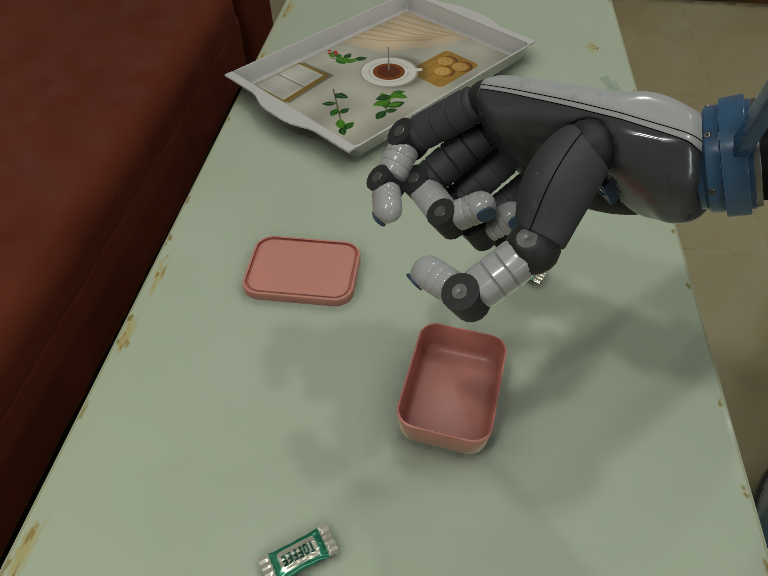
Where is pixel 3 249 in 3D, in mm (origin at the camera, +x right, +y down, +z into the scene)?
(-399, -40, 648)

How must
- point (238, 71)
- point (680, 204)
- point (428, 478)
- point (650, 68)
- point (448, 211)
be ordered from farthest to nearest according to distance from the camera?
point (650, 68) > point (238, 71) > point (428, 478) > point (448, 211) > point (680, 204)

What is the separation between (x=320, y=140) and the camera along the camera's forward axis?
2.803 feet

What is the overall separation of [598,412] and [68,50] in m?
0.895

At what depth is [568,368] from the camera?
1.982 feet

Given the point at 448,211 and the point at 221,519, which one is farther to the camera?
the point at 221,519

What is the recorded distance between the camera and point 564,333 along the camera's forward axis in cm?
63.2

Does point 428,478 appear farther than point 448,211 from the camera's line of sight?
Yes

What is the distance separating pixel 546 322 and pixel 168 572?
1.368 feet

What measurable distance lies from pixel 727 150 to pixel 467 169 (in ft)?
0.550

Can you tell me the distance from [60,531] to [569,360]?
1.562ft

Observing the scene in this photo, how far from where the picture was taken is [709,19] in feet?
6.607

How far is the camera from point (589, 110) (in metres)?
0.347

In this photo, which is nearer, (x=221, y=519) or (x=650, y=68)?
(x=221, y=519)

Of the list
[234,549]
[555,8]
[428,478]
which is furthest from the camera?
[555,8]

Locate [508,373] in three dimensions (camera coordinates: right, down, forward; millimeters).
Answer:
(121, 83, 601)

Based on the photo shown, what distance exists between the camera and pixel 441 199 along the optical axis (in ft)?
1.359

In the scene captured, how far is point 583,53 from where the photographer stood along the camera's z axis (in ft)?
3.317

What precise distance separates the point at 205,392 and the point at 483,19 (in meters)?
0.780

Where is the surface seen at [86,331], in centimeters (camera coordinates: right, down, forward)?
(-35.1, 5.1, 72.8)

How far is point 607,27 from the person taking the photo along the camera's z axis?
107.0 centimetres

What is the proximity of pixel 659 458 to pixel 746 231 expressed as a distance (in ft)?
3.343

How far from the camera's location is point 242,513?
0.511m
